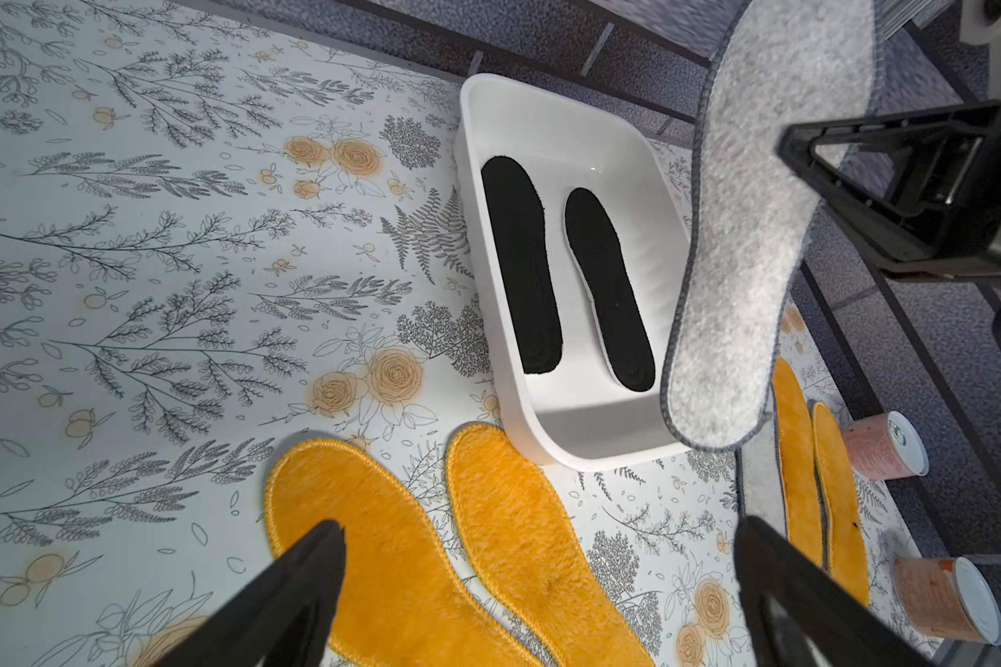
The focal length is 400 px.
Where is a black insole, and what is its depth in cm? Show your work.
Location: (510, 192)
Opposite edges: (504, 156), (548, 371)
Apparent size = √((548 − 504)² + (371 − 156)²) = 219 px
Actual size ≈ 22.4 cm
Distance = focal length × actual size ÷ apparent size = 400 × 22.4 ÷ 219 = 40.9 cm
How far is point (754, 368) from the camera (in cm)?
21.9
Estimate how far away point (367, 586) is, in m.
0.233
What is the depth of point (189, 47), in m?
0.327
